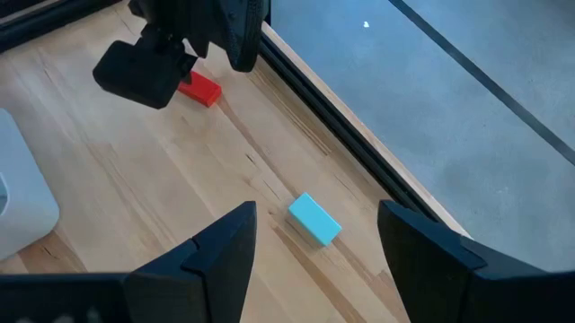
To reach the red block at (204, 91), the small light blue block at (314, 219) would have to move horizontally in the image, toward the left.
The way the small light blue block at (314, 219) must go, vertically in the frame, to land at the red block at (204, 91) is up.
